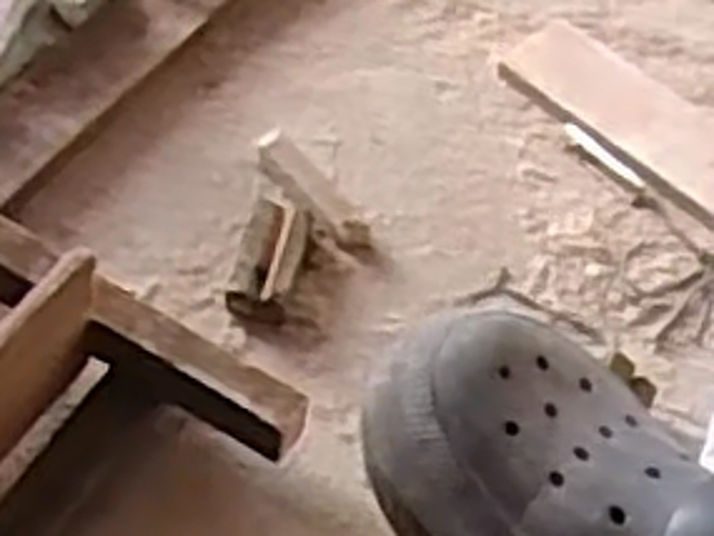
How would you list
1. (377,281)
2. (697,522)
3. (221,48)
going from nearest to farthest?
(697,522) → (377,281) → (221,48)

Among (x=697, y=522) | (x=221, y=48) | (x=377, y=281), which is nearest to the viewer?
(x=697, y=522)

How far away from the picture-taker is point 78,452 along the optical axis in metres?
0.694

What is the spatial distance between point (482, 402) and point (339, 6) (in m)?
0.389

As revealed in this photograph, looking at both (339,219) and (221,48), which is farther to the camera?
(221,48)

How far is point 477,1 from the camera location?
918 millimetres

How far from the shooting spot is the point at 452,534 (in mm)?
586

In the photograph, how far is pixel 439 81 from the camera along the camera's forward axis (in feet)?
2.883

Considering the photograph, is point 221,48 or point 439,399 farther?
point 221,48

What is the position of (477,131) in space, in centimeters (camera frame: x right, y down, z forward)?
(6.7, -7.6, 85.5)

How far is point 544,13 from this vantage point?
0.909 meters

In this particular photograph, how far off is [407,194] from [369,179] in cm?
2.2

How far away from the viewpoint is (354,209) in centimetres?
80.0

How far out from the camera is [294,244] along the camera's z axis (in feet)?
2.572

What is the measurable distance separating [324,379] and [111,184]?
16.5cm

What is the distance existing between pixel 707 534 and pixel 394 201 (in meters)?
0.310

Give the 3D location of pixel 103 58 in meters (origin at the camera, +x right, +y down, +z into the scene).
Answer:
(-0.136, -0.112, 0.834)

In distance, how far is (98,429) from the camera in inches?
27.76

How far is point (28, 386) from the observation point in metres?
0.639

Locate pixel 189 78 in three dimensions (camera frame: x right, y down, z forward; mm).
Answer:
(-94, -106, 865)

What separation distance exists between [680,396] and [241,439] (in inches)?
8.65

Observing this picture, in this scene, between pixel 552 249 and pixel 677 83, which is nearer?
pixel 552 249

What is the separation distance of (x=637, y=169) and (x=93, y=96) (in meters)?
0.294
